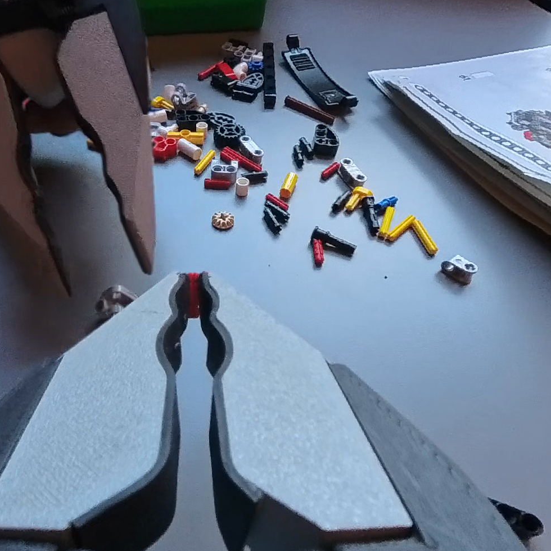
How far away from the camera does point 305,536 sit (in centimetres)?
6.3

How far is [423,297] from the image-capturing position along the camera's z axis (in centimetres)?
24.0

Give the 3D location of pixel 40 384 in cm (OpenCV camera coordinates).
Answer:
(-4.7, 2.2, 8.0)

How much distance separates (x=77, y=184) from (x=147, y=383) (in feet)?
0.721

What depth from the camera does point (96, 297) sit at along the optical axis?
0.697ft

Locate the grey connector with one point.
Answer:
(114,299)

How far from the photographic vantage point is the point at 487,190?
0.303 m

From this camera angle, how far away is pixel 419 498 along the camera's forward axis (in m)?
0.071

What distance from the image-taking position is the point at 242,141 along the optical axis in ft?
0.980

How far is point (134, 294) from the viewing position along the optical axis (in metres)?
0.216

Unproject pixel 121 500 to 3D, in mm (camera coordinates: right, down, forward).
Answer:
(-23, 34, 61)

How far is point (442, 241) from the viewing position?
270 mm

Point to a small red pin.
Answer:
(193, 294)
